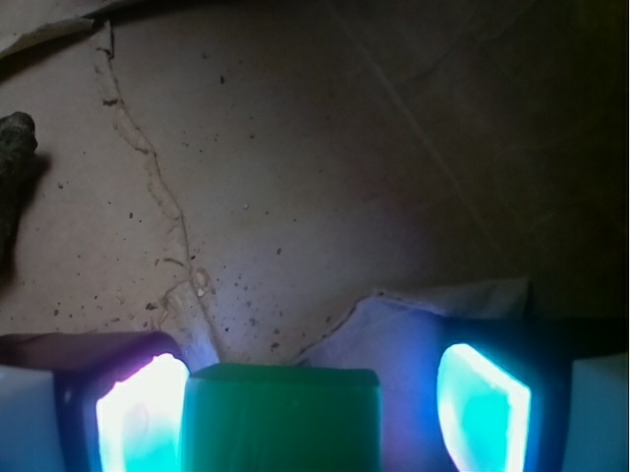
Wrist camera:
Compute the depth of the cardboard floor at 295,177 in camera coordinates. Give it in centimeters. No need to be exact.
about 9 centimeters
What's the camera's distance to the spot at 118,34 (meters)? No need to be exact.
about 0.09 meters
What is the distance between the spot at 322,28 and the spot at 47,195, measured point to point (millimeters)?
about 92 millimeters
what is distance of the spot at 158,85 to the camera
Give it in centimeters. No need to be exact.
about 9 centimeters
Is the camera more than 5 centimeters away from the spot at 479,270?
yes
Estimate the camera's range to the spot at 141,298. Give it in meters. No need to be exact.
about 0.08 meters
